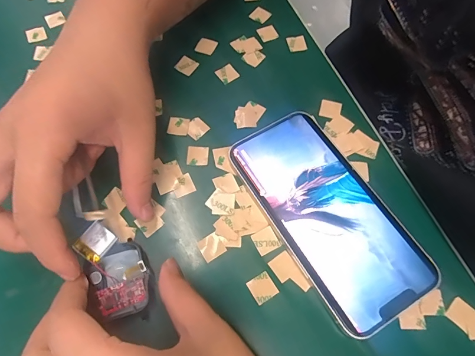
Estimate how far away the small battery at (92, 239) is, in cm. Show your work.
Edge pixels: (107, 228), (82, 257)
Real size across the line of sight ≈ 2.4 cm
Size in the image = √((107 - 82)² + (257 - 228)²) = 38 px
Focal length ≈ 340 px
Depth = focal length · real size / size in the image = 340 · 2.4 / 38 = 21.5 cm
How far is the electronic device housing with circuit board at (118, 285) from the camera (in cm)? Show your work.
Edge pixels: (118, 242), (118, 318)
Real size across the line of sight ≈ 4.7 cm
Size in the image = 318 - 242 = 76 px
Depth = focal length · real size / size in the image = 340 · 4.7 / 76 = 21.0 cm
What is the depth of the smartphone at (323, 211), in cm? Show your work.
Edge pixels: (264, 127), (403, 311)
Real size across the line of sight ≈ 15.3 cm
Size in the image = √((403 - 264)² + (311 - 127)²) = 231 px
Depth = focal length · real size / size in the image = 340 · 15.3 / 231 = 22.5 cm
